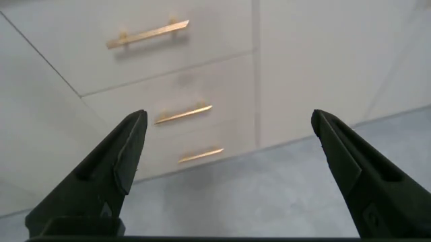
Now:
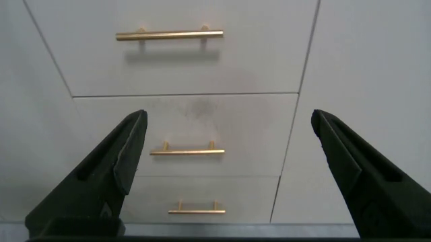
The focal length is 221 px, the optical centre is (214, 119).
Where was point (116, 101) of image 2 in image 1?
[117, 91]
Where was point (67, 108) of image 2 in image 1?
[79, 106]
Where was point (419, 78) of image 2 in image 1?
[339, 18]
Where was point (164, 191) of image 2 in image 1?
[171, 148]
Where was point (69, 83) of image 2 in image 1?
[77, 87]
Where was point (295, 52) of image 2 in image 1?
[244, 22]
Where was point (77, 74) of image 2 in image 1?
[81, 79]
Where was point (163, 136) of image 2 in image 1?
[160, 107]
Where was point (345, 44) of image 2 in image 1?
[279, 7]
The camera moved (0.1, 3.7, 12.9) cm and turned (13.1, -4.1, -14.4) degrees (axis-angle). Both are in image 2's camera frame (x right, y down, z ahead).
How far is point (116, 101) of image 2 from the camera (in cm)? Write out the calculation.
Same point in image 1: (117, 91)
Lens distortion: small
Without the rotation = (117, 91) rotated by (-13.1, 4.1, 14.4) degrees = (140, 121)
Disparity in x = 140 - 116 = 24 px
Pixels from centre = 140 - 214 = -74 px
Depth = (focal length × move right - pixels from centre × move ahead) / disparity = (221 × 0.1 - (-74) × 12.9) / 24 = (22.1 - (-954.6)) / 24 = 976.7 / 24 = 40.7 cm
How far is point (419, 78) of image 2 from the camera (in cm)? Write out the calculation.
Same point in image 1: (339, 18)
Lens distortion: small
Without the rotation = (339, 18) rotated by (-13.1, 4.1, 14.4) degrees = (368, 105)
Disparity in x = 368 - 419 = -51 px
Pixels from centre = 368 - 214 = 154 px
Depth = (focal length × move right - pixels from centre × move ahead) / disparity = (221 × 0.1 - 154 × 12.9) / (-51) = (22.1 - 1986.6) / (-51) = -1964.5 / (-51) = 38.5 cm
